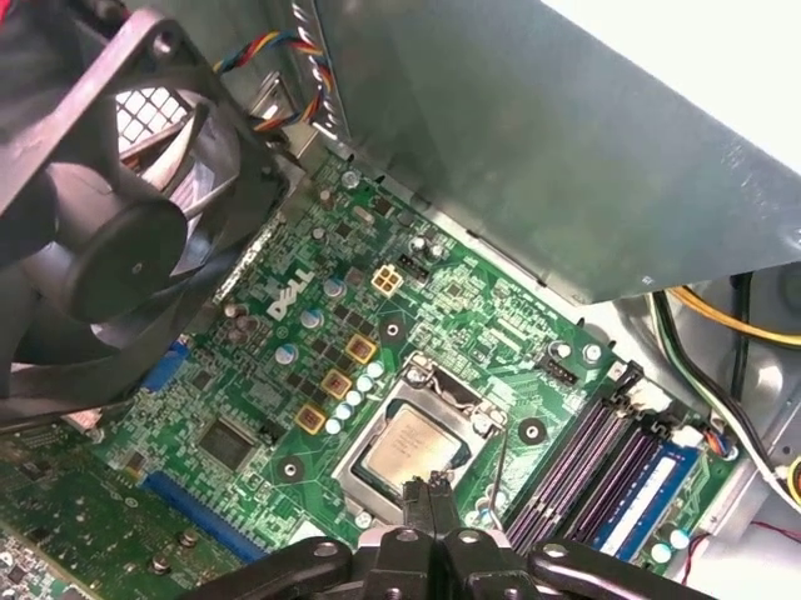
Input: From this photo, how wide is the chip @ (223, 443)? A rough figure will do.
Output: I'd say 21mm.
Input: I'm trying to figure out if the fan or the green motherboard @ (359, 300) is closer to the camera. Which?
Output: That would be the fan.
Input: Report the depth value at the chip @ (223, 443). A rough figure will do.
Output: 215mm.
